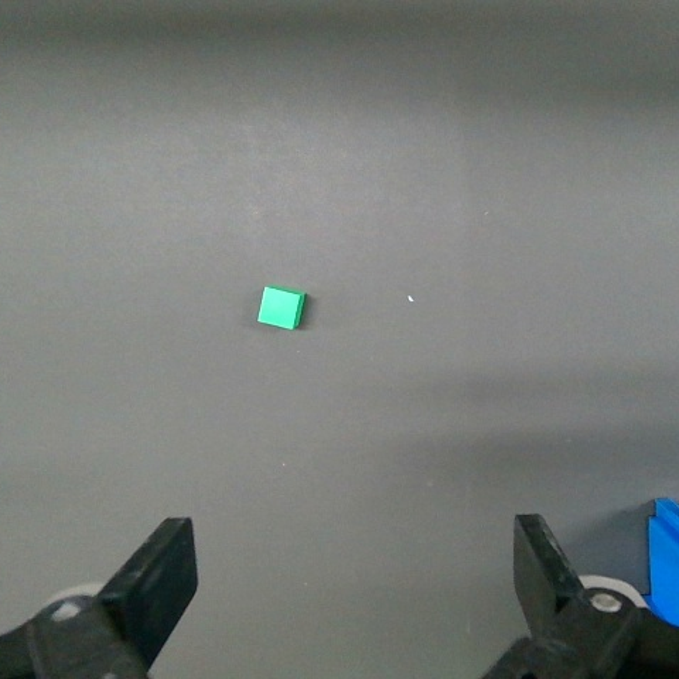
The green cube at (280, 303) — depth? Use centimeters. I'd say 53.9 cm.
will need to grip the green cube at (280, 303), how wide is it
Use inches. Approximately 1.6 in.
